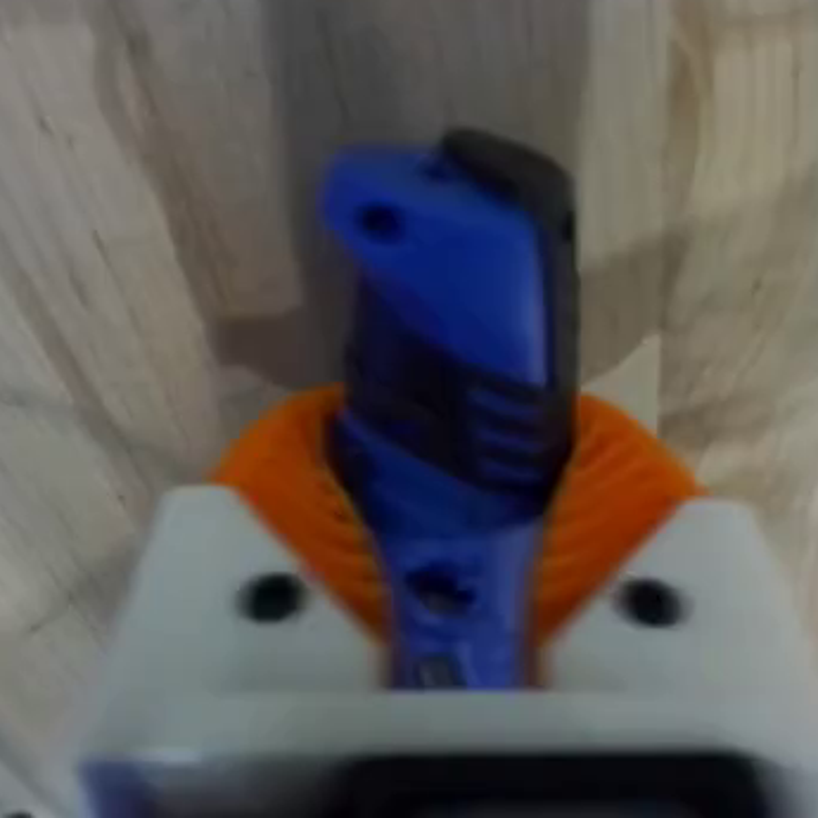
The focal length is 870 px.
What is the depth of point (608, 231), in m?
0.190
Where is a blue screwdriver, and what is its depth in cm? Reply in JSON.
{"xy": [454, 321], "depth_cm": 16.2}
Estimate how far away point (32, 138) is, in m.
0.161
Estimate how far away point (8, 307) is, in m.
0.183
